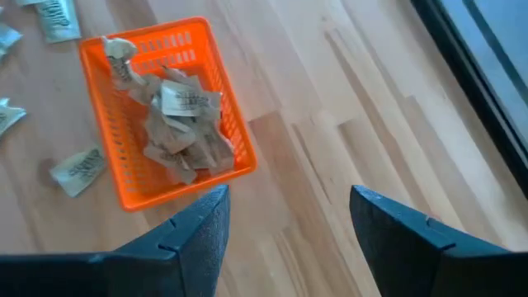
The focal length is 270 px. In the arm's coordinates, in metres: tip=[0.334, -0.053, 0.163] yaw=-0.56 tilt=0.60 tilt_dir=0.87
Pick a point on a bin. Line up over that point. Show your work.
Bin: at (183, 117)
Spot straight below the gripper: (262, 207)
Gap right in the image ~ -0.079 m
Gap up in the image ~ 0.083 m
Image right, in the arm's axes = (cos(yaw), sin(yaw)) = (cos(-0.56), sin(-0.56)) = (0.847, -0.531)
Image up, in the arm's axes = (-sin(yaw), cos(yaw)) = (0.531, 0.847)
Move = gap right * image right + gap up * image up = -0.079 * (0.847, -0.531) + 0.083 * (0.531, 0.847) = (-0.023, 0.112) m
Goal = tip + move = (0.334, -0.053) + (-0.023, 0.112) = (0.311, 0.059) m
Distance to move = sqrt((-0.023)**2 + 0.112**2) = 0.114 m
Lined up already (within 0.02 m)? 0.114 >= 0.02, so no
